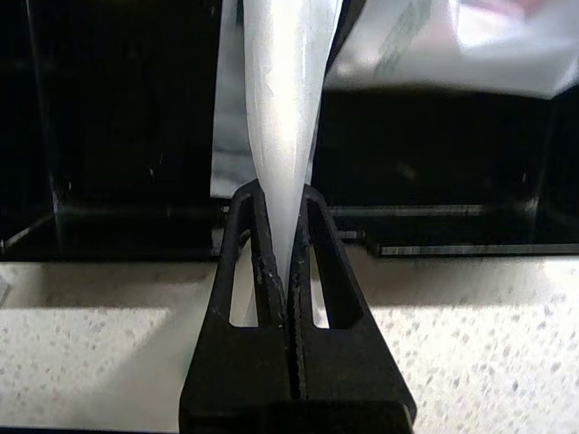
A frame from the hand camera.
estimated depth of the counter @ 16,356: 19cm
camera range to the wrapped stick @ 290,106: 12cm
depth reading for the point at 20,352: 19cm
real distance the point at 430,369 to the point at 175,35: 18cm
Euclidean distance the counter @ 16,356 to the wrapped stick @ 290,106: 18cm
